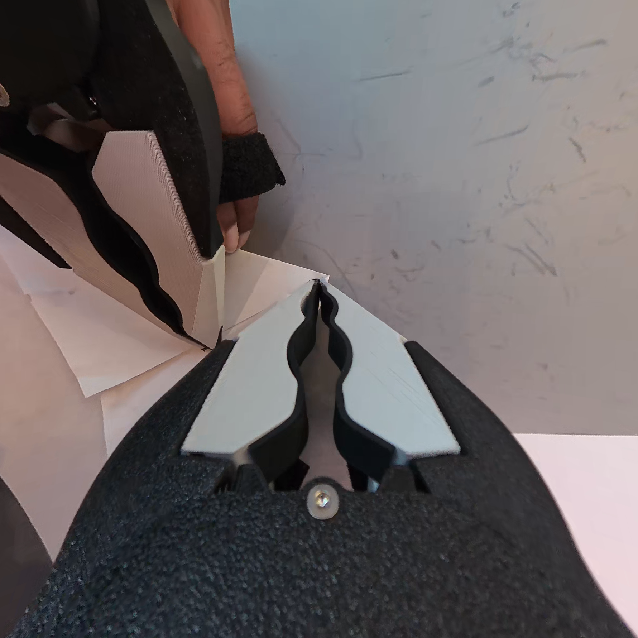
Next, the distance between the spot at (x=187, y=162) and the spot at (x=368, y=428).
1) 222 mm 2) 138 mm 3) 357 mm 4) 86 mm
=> 4
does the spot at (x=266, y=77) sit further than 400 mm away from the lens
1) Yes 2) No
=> 2
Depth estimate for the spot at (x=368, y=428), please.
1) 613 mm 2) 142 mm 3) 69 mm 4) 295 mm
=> 3
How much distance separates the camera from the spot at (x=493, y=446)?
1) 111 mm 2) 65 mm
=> 2
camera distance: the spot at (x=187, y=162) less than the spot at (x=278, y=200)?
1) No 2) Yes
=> 2
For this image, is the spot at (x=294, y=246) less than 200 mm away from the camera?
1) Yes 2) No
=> 1
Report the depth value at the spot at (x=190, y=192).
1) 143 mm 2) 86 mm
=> 2
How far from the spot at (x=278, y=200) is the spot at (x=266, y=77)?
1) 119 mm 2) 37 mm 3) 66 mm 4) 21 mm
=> 3
